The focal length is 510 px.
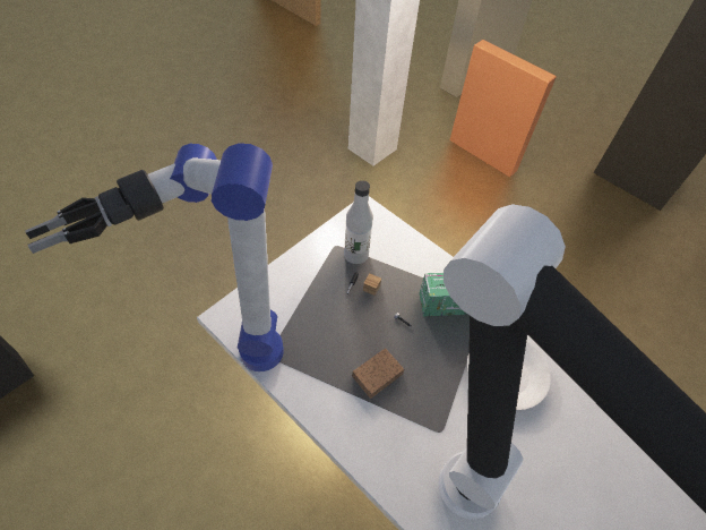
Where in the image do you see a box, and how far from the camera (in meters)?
(378, 373), 1.026 meters

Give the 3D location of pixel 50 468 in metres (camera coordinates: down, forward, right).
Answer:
(0.670, 1.678, -0.998)

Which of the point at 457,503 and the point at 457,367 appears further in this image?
the point at 457,367

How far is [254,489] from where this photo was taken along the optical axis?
167.1 centimetres

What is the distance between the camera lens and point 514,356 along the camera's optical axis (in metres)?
0.565

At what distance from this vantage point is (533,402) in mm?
1012

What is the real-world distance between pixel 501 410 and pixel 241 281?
0.432 metres

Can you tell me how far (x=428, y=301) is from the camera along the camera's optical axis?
108.8cm

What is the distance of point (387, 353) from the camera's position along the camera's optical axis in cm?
105.2

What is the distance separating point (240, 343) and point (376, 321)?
0.313 m

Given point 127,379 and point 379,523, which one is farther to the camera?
point 127,379

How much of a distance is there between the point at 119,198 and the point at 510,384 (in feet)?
2.138

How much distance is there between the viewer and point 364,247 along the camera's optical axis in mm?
1170

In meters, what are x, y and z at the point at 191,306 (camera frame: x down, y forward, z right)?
(0.168, 2.066, -0.654)

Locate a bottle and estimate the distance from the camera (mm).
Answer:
(359, 225), 1102 mm

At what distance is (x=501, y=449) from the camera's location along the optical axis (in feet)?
2.359

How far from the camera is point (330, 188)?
249.6 centimetres

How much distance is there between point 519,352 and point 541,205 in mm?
2102

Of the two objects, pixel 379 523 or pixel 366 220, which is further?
pixel 379 523
